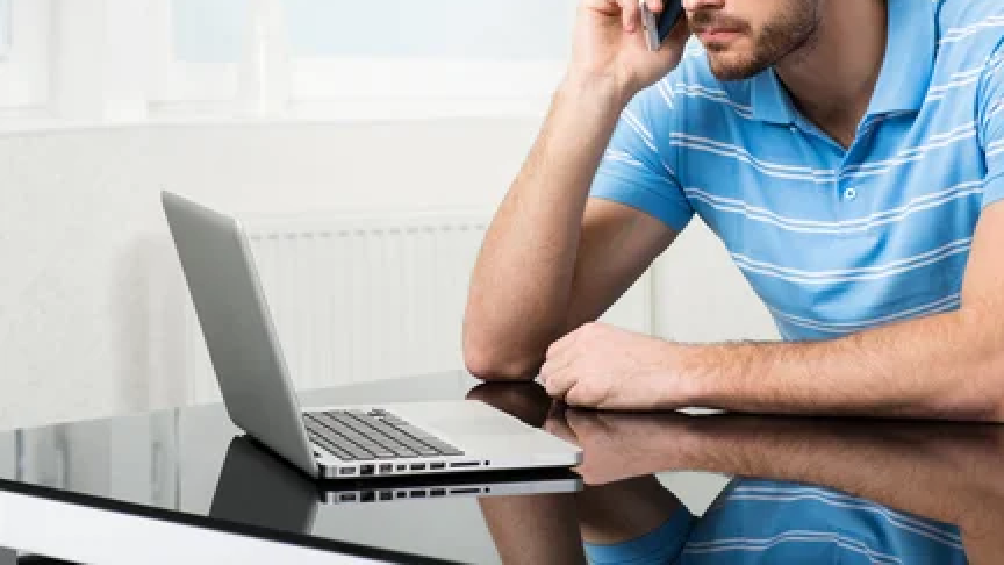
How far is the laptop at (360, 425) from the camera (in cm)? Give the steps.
Opposite edges: (162, 196), (572, 468)
Real size ≈ 32.6 cm
Size in the image = sqrt((572 - 162)^2 + (468 - 196)^2) = 492 px
Focal length ≈ 3560 px
Depth = focal length * real size / size in the image = 3560 * 32.6 / 492 = 235.9 cm
